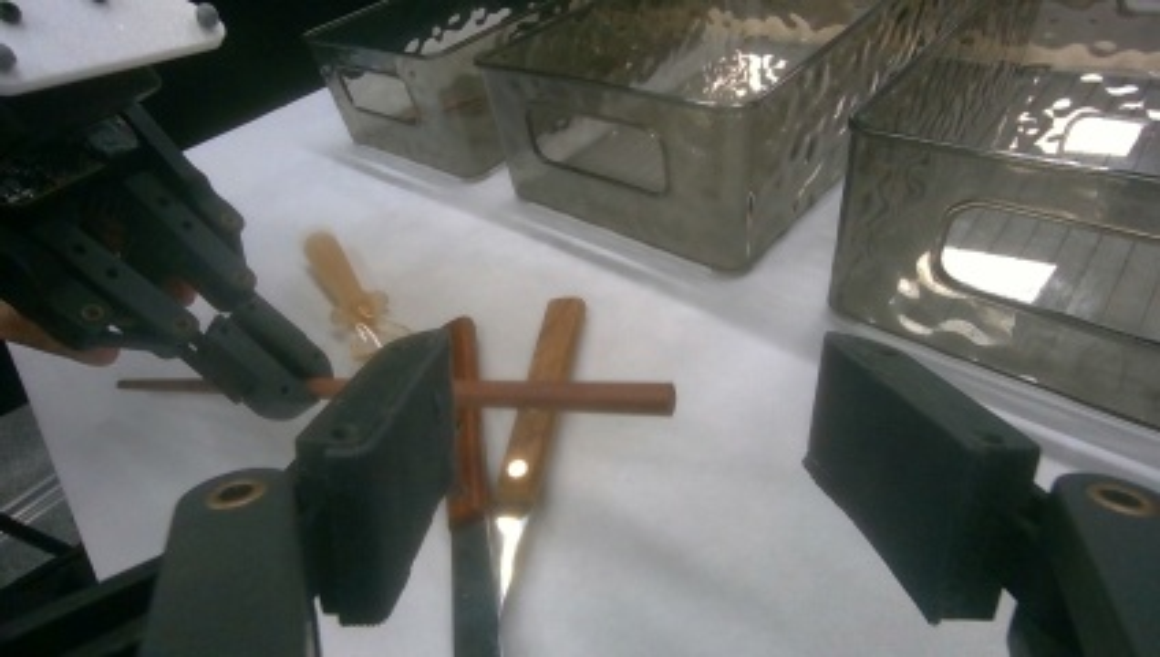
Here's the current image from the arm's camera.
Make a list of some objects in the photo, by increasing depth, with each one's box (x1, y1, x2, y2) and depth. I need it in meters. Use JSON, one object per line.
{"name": "clear gray plastic bin", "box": [832, 0, 1160, 427], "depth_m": 0.162}
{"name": "wooden handled knife", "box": [446, 318, 501, 657], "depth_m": 0.165}
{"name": "wooden handled knife", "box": [495, 298, 585, 605], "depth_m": 0.184}
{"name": "clear gray plastic bin", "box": [479, 0, 971, 271], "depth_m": 0.221}
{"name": "clear gray plastic bin", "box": [306, 0, 575, 178], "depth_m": 0.340}

